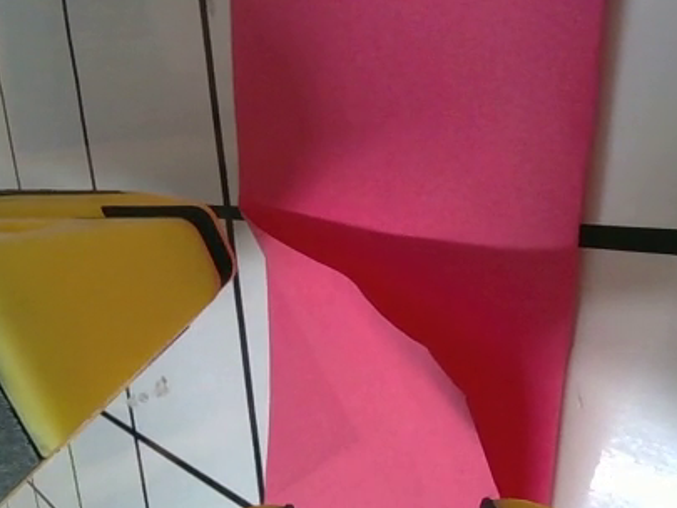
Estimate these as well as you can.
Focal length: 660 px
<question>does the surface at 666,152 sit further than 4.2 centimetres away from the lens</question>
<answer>Yes.</answer>
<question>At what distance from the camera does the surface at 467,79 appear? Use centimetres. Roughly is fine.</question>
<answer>~12 centimetres.</answer>
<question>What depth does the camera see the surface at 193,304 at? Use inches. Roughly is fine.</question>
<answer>~5 inches.</answer>
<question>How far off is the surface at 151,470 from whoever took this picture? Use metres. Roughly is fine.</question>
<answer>~0.28 metres.</answer>
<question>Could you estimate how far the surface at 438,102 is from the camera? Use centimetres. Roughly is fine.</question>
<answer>~13 centimetres.</answer>
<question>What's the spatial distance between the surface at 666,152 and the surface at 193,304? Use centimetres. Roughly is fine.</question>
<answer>~8 centimetres.</answer>
